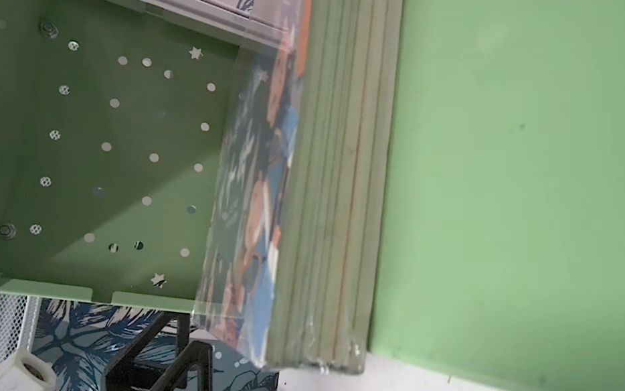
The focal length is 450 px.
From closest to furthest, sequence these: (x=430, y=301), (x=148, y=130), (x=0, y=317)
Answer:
(x=430, y=301) → (x=148, y=130) → (x=0, y=317)

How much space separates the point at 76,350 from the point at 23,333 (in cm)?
7.7

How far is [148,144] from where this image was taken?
1.143ft

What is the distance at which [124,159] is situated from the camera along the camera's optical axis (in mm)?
342

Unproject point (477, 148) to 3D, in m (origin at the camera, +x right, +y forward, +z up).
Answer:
(0.032, 0.083, 0.008)

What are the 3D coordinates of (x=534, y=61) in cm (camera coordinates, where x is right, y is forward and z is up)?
(3.7, 7.2, 2.0)

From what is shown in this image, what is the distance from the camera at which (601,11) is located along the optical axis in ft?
0.200

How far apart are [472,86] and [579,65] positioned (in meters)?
0.027

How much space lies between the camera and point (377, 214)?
11.4 cm

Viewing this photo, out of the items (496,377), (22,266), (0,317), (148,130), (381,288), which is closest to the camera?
(496,377)

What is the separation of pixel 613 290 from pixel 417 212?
52 mm

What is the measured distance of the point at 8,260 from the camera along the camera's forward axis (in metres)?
0.312

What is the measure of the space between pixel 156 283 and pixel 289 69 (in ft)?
0.793

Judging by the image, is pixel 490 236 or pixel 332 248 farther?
pixel 332 248

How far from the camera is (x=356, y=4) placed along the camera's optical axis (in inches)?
4.89

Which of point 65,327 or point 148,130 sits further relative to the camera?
point 65,327

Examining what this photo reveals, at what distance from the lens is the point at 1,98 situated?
329 mm

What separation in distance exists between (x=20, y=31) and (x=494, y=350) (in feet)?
1.206

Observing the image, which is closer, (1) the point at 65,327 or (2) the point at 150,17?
(2) the point at 150,17

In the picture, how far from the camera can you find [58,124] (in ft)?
1.101

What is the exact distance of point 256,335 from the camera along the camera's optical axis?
11.0 cm

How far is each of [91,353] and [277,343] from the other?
669 millimetres

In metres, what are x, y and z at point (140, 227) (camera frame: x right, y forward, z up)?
(-0.117, 0.336, -0.023)
